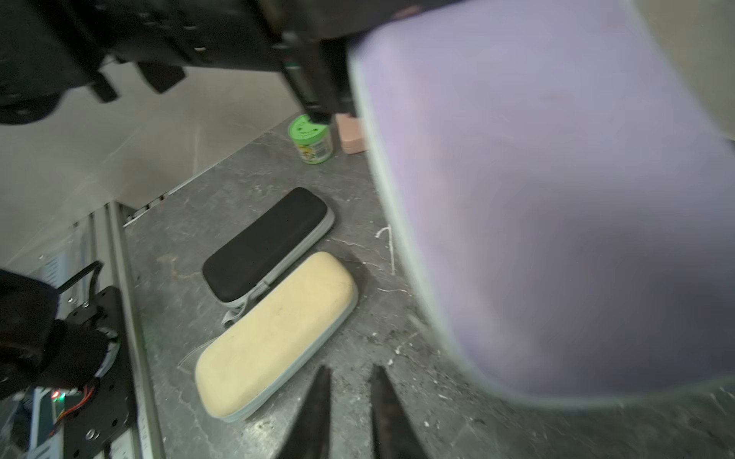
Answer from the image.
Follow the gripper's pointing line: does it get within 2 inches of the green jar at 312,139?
No.

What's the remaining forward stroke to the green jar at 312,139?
35.6 centimeters.

